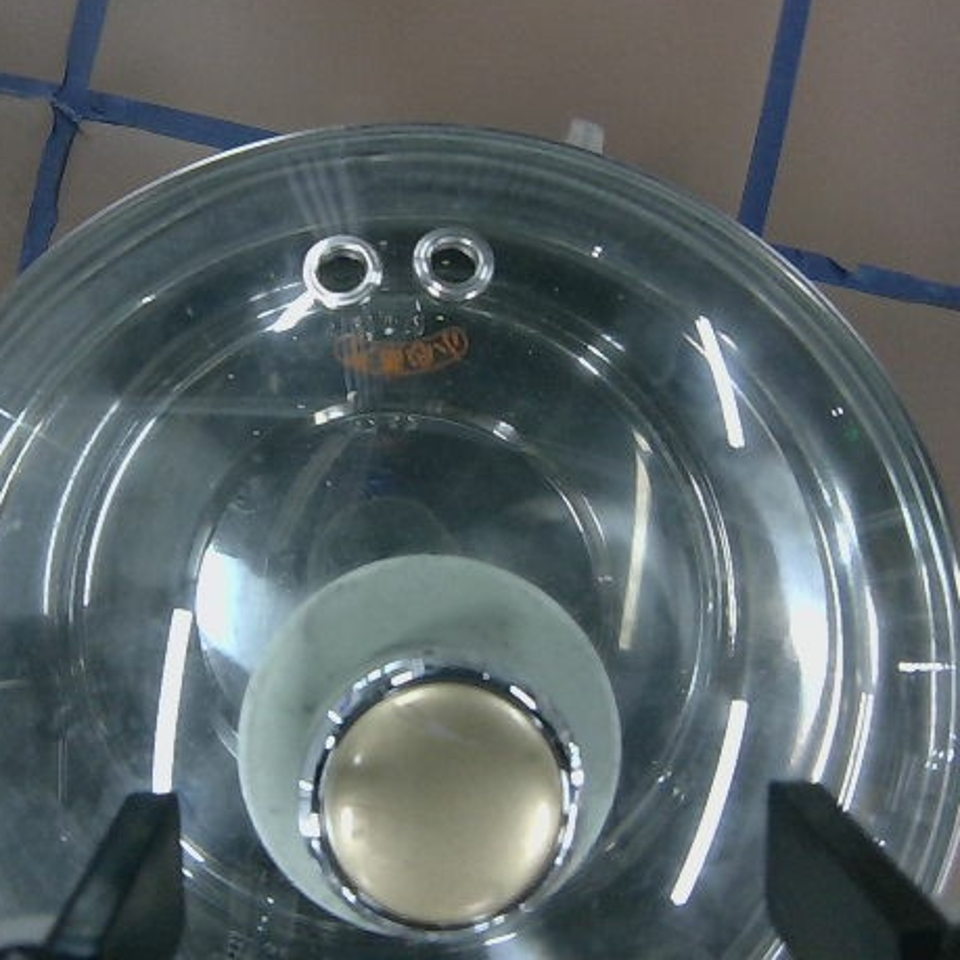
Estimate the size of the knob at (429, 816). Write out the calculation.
Physical size ≈ 3.7 cm
Edges: (354, 892), (531, 714)
Apparent size = √((531 − 354)² + (892 − 714)²) = 251 px
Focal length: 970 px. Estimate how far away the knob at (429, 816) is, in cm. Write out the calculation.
Distance from the camera = focal length × physical size / apparent size = 970 × 3.7 / 251 = 14.3 cm
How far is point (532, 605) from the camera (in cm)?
16.8
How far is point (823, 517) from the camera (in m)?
0.210
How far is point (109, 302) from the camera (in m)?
0.204
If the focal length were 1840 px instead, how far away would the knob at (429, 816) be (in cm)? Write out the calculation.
Distance from the camera = focal length × physical size / apparent size = 1840 × 3.7 / 251 = 27.1 cm
